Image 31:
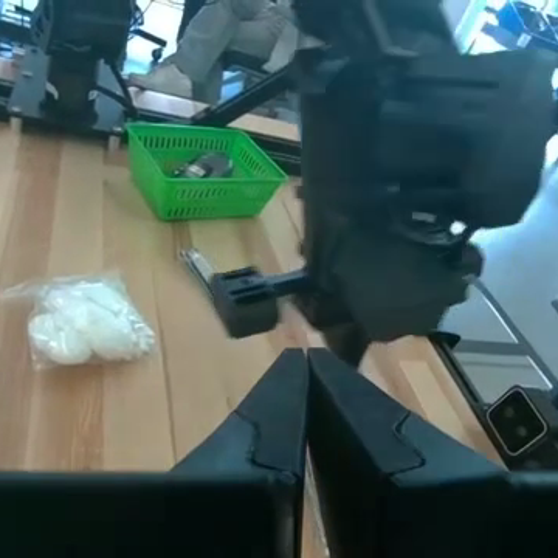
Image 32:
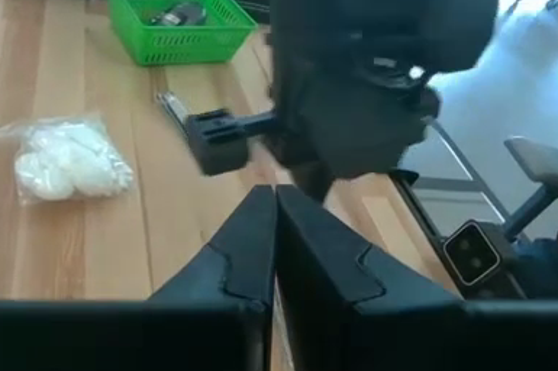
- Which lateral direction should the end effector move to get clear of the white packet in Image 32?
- right
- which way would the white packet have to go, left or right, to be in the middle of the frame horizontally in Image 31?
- right
